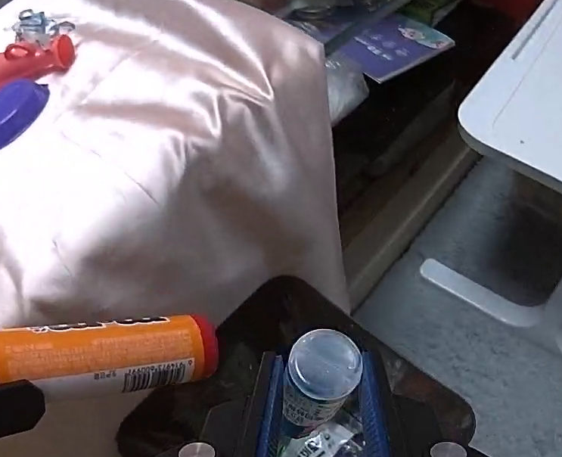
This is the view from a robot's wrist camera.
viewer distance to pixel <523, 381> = 48.0 centimetres
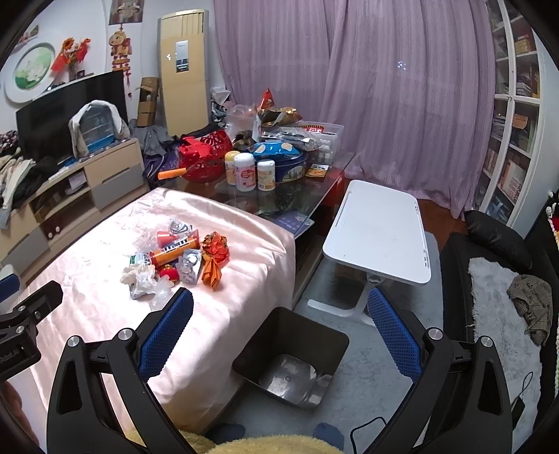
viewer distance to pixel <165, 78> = 138.7 centimetres
